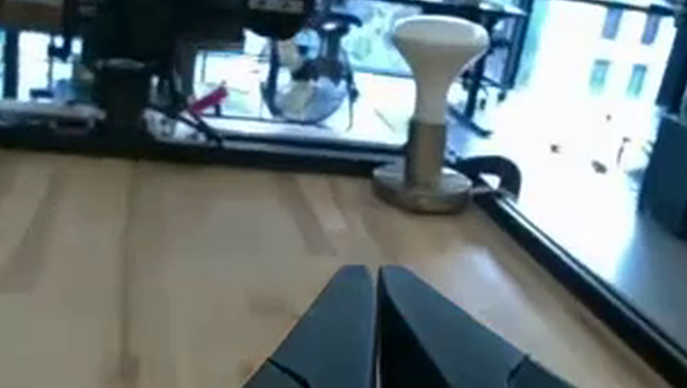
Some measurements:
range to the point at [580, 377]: 476 millimetres
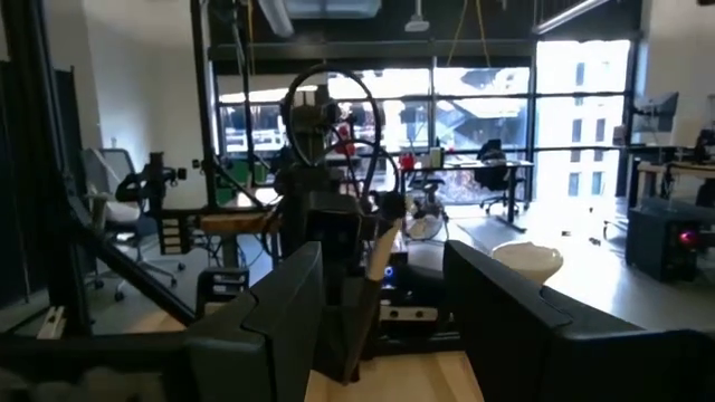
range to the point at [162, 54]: 3663 millimetres
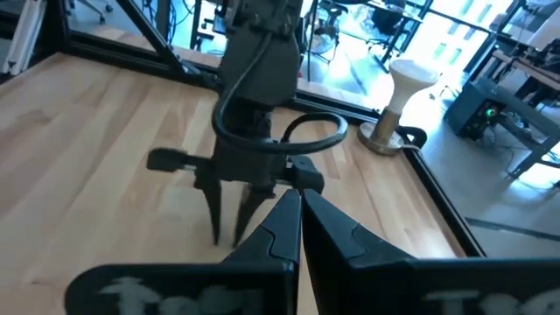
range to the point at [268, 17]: 216 millimetres
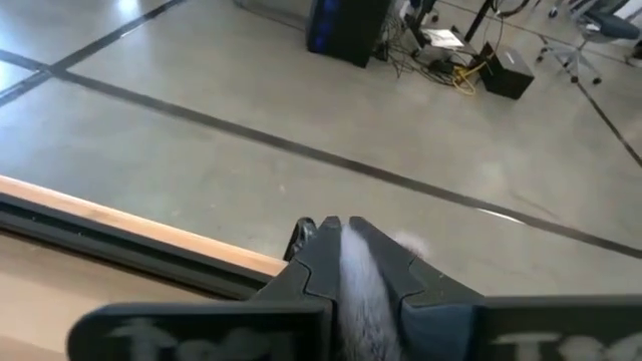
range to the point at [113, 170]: 1278 millimetres
